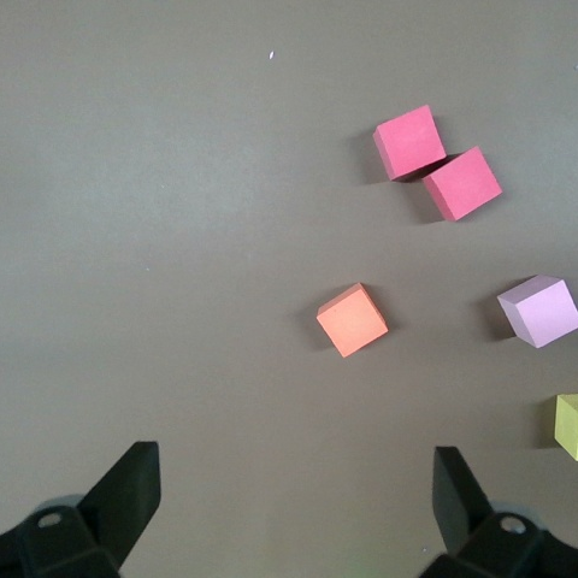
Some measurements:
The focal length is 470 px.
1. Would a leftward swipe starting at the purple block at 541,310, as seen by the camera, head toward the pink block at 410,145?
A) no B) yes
B
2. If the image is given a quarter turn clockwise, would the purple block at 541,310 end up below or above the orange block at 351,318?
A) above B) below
B
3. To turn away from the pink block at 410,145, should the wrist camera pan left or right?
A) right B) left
B
